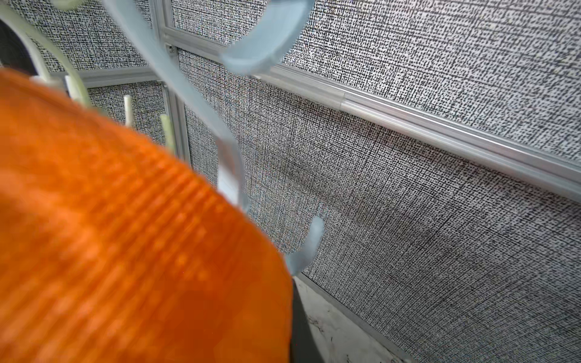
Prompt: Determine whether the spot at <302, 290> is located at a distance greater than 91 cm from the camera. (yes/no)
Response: no

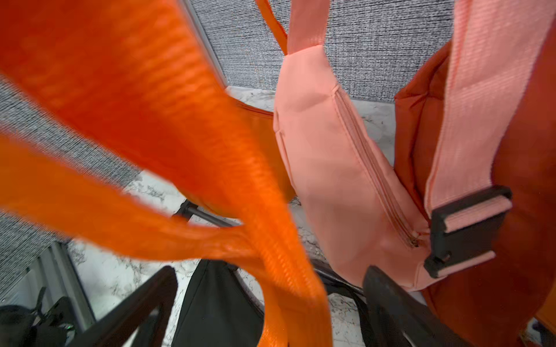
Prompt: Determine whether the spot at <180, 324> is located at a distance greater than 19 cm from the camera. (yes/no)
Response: yes

